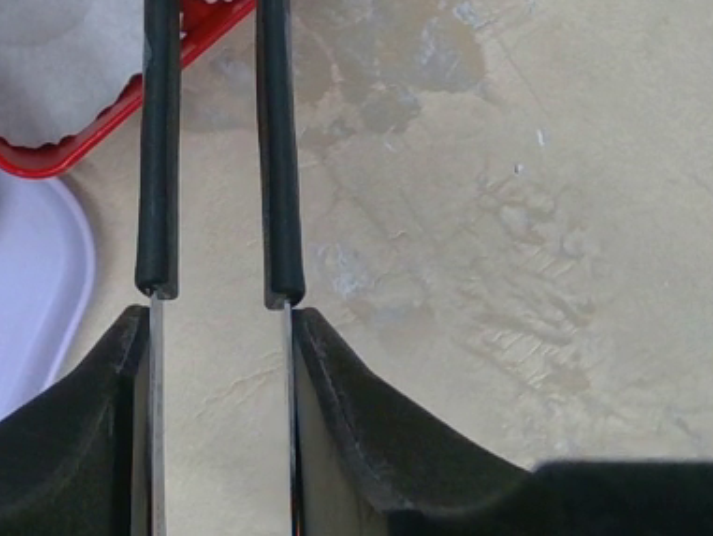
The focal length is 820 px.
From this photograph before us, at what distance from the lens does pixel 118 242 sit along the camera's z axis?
0.804 feet

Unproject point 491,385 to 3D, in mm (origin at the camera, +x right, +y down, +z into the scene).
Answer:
(48, 43, 312)

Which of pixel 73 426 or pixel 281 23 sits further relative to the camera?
pixel 281 23

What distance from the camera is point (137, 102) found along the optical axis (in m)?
0.183

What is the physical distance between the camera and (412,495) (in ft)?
0.225

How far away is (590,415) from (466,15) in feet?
0.530

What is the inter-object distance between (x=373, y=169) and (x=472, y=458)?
0.195 m

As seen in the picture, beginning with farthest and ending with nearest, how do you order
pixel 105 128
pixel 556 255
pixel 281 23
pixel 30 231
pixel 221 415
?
pixel 556 255 > pixel 221 415 > pixel 30 231 > pixel 105 128 > pixel 281 23

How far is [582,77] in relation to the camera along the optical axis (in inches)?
11.41

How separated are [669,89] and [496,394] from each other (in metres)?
0.125

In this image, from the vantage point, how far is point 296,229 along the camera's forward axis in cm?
13.2

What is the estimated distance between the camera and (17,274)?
0.768 ft

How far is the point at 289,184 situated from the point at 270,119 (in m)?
0.011

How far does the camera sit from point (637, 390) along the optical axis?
13.30 inches

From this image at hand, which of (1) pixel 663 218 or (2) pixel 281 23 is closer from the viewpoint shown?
(2) pixel 281 23

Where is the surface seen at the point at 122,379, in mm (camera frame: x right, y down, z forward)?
(-30, 14, 102)

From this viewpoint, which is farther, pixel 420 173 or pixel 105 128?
pixel 420 173

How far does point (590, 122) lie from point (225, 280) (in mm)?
139

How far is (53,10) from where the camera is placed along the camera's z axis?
0.711ft

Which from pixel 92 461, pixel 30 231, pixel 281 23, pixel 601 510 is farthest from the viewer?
pixel 30 231

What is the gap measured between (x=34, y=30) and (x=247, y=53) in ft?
0.209

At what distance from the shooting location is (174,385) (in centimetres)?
26.6

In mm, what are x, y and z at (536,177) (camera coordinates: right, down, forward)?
(61, -32, 294)
